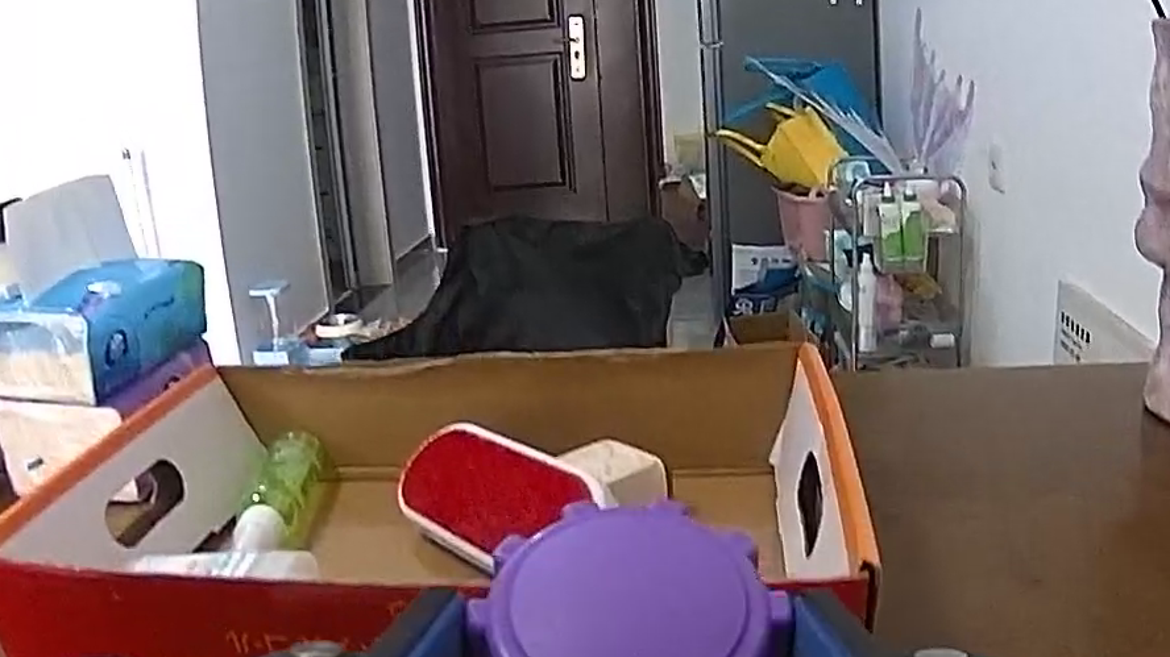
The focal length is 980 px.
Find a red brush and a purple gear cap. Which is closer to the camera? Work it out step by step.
Red brush: pixel (477, 489), depth ≈ 42.9 cm
Purple gear cap: pixel (630, 637), depth ≈ 13.3 cm
Compare the depths: 13.3 < 42.9
Closer to the camera: purple gear cap
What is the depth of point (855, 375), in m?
0.643
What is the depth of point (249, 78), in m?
2.891
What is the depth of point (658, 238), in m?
1.737
